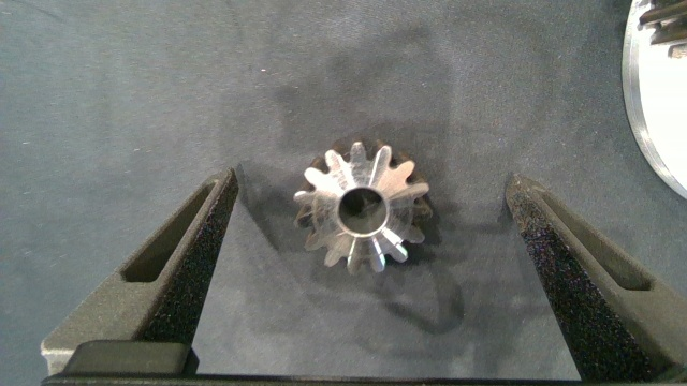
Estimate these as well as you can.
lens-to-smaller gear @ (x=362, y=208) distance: 11.3 centimetres
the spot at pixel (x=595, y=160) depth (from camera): 12.7 centimetres
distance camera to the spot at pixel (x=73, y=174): 13.3 centimetres
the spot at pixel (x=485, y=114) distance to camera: 12.4 centimetres
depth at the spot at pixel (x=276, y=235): 13.7 centimetres
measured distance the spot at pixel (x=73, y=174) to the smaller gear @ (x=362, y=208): 11.2 centimetres
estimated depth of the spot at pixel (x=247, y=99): 12.4 centimetres
